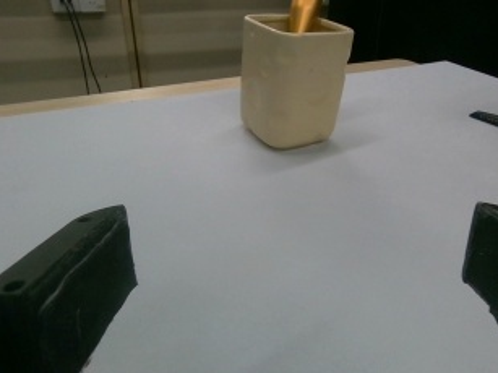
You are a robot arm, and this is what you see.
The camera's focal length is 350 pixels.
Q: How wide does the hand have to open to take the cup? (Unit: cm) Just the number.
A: 9.5
